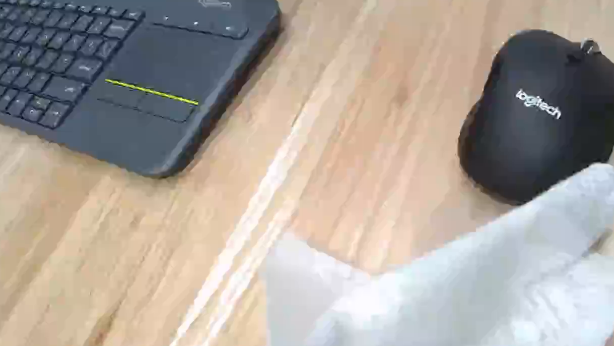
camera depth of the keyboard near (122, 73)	29.4 cm.
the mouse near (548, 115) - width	6.2 cm.
